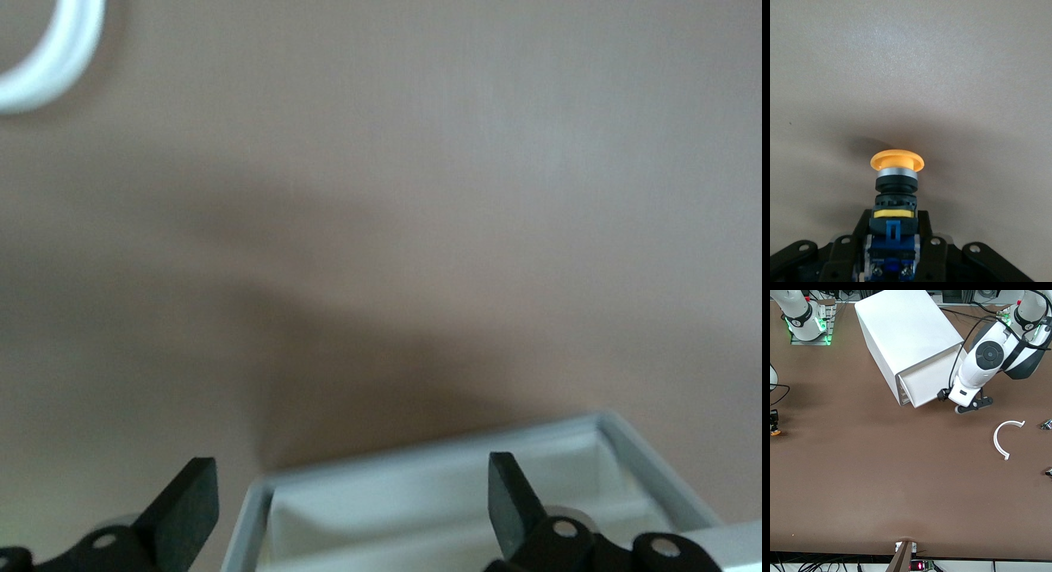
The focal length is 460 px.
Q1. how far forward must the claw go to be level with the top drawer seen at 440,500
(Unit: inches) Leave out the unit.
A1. 7

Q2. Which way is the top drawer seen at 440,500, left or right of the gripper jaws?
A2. right

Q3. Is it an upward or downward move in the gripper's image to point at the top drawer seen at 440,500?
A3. down

